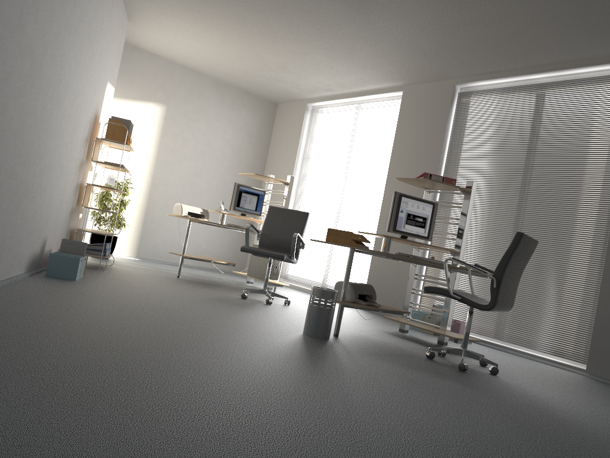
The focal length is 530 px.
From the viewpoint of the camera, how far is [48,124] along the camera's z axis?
402 centimetres

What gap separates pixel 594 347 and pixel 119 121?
5272 millimetres

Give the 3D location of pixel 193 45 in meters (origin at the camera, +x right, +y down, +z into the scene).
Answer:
(-1.47, -2.43, 6.98)

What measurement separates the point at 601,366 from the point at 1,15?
17.0ft

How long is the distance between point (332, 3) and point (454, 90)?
209 cm

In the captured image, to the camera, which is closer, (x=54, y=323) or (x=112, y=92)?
(x=54, y=323)

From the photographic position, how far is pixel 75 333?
269 centimetres

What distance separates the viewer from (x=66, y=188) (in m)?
5.05

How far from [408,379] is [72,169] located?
150 inches

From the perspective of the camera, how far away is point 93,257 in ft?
22.2

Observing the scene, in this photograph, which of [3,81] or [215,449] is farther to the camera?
[3,81]

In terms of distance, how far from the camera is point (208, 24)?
617 cm

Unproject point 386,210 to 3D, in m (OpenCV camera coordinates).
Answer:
(1.06, -0.24, 6.87)

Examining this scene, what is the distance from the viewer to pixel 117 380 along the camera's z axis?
2.08 metres

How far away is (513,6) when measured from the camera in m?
4.48

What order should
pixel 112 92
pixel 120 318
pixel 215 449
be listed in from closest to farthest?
1. pixel 215 449
2. pixel 120 318
3. pixel 112 92

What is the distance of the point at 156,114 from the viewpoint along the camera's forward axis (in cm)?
778

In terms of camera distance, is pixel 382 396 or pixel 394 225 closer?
pixel 382 396

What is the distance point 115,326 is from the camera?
303cm

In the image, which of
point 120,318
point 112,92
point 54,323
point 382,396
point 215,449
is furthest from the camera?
point 112,92

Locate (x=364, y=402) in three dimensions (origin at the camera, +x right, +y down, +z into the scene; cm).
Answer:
(28, 80, 245)

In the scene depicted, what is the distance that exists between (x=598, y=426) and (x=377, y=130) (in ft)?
16.7

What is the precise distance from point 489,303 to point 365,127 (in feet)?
14.6
